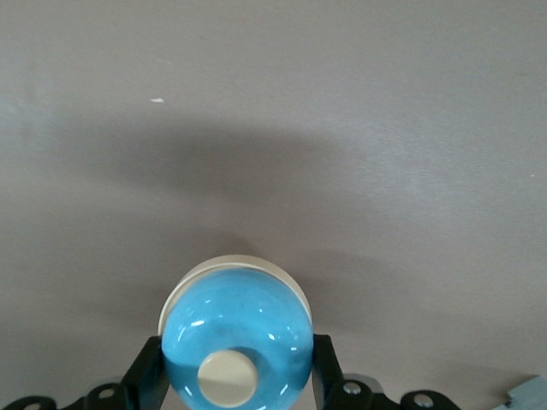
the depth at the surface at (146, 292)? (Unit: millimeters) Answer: 219 mm.
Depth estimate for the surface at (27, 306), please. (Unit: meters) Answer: 0.226 m.
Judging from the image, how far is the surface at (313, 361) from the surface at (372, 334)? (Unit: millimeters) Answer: 83 mm.
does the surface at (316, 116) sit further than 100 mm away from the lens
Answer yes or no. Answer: Yes.
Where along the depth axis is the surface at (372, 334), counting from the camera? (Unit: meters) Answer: 0.212 m.
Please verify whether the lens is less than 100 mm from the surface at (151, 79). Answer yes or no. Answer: No.
